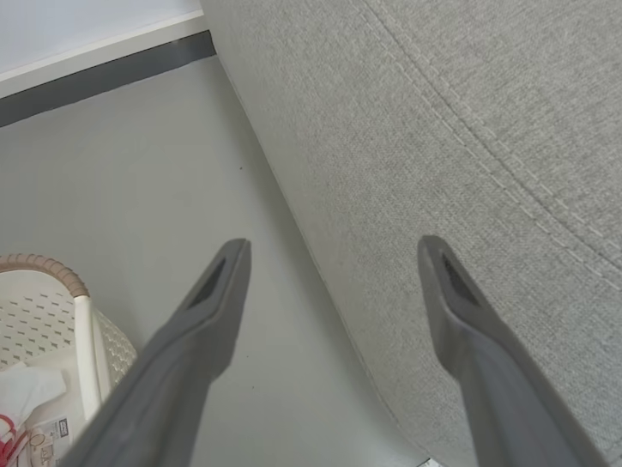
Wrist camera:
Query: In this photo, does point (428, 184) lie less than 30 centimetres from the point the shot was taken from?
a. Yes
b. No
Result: a
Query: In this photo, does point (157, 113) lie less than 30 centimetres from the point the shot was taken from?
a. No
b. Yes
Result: a
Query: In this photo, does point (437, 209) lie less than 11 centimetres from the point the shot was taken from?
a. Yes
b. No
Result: b
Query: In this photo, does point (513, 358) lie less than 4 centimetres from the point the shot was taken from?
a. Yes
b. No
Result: b
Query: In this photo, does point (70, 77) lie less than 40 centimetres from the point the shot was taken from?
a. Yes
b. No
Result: b
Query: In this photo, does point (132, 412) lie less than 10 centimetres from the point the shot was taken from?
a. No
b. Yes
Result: b
